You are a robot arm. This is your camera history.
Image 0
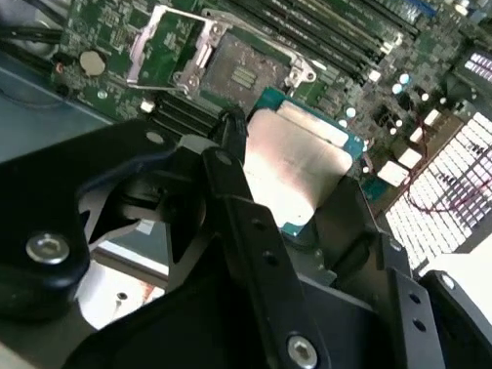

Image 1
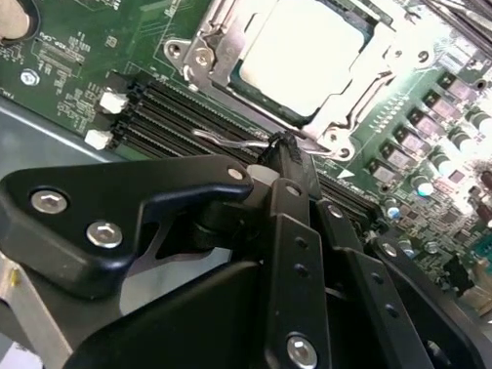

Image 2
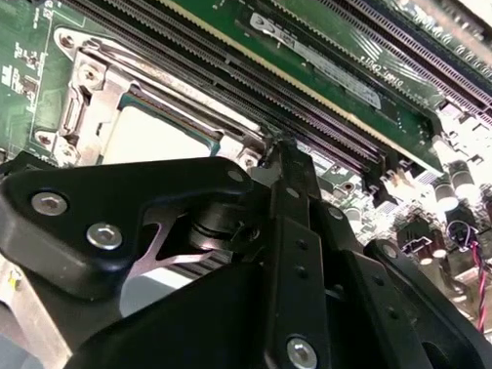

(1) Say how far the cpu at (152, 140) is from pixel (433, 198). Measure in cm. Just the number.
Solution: 12.5
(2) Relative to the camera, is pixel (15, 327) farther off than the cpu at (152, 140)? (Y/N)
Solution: N
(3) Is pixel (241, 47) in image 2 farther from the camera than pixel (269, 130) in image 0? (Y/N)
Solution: N
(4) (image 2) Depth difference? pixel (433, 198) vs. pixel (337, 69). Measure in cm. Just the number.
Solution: 4.9
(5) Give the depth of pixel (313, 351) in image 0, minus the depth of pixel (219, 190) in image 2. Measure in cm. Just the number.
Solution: -4.2
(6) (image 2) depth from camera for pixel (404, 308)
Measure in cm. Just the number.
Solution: 8.6
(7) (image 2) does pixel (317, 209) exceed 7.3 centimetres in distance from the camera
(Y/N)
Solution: Y
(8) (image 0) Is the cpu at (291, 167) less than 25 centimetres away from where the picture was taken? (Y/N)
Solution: Y
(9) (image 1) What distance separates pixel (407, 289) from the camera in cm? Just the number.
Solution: 10.6
